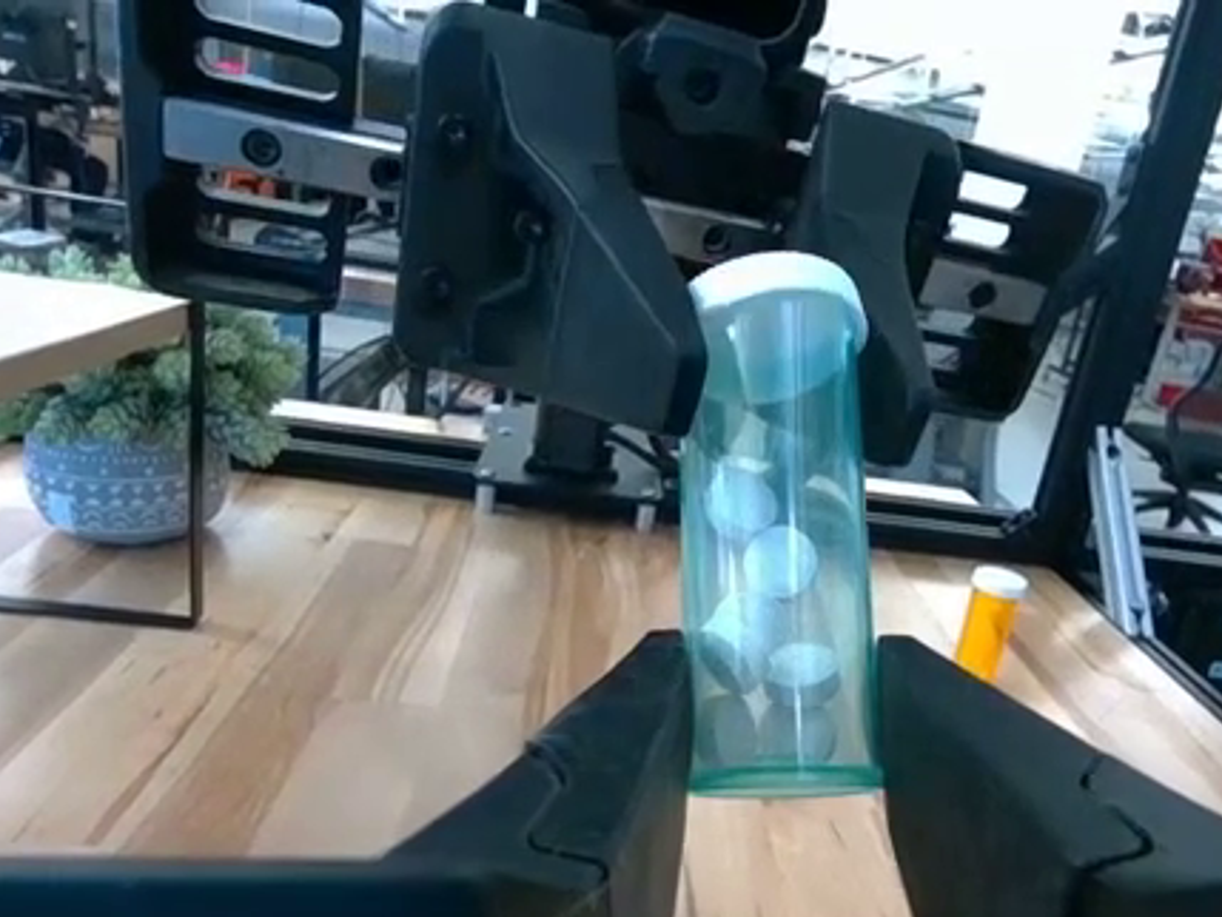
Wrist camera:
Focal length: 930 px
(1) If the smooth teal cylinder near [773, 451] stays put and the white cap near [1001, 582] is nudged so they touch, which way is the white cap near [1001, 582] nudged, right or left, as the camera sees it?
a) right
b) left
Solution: b)
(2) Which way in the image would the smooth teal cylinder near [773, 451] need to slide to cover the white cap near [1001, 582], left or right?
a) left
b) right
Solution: b)
